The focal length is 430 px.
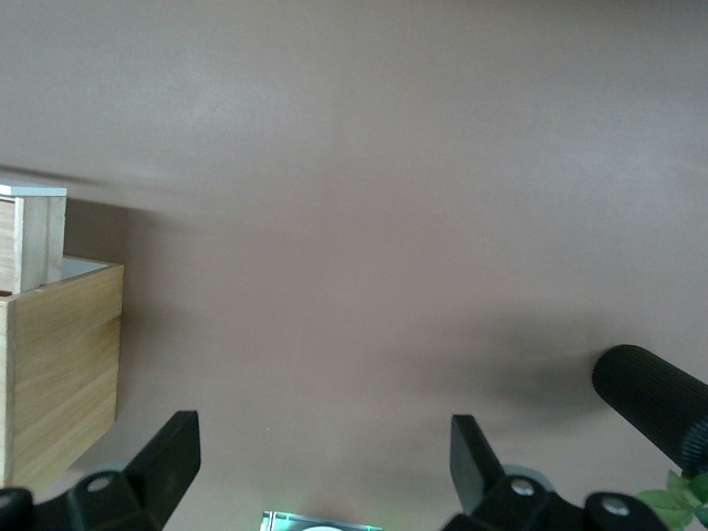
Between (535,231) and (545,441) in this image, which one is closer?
(535,231)

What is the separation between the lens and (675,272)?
60.0 cm

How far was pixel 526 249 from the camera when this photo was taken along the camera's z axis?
0.597 metres

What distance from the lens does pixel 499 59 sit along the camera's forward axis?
1.803 ft

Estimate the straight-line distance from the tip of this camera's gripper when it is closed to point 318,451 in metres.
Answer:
0.552

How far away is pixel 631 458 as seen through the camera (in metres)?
0.656

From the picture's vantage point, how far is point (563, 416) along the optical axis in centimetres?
64.5

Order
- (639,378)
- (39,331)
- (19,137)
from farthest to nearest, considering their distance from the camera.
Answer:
(19,137)
(639,378)
(39,331)

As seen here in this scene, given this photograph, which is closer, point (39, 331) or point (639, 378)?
point (39, 331)

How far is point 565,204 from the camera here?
584 millimetres

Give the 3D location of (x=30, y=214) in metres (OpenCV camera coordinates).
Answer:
(-0.338, -0.055, 0.438)

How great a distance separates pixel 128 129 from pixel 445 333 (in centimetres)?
52.4

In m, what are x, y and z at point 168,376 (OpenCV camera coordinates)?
(-0.285, 0.166, 0.646)

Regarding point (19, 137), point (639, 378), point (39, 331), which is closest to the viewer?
point (39, 331)

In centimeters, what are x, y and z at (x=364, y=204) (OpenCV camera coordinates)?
(1.1, -8.7, 58.9)

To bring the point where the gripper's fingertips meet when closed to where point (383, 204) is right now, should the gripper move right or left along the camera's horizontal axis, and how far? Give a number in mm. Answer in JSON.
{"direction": "right", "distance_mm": 47}

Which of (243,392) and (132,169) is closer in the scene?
(132,169)

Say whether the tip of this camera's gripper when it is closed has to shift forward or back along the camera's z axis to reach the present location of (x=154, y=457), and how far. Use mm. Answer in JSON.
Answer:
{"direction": "back", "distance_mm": 45}

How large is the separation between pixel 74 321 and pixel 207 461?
0.305 m

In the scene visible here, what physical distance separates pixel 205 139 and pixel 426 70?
0.308 m

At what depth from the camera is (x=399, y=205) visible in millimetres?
589

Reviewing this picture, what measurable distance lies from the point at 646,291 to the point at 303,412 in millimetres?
531

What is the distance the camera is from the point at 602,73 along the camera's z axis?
55.1cm

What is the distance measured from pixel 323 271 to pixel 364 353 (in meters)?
0.136

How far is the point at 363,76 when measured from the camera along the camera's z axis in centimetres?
55.7

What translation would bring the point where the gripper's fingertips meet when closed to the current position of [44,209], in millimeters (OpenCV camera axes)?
(-326, -122, 294)
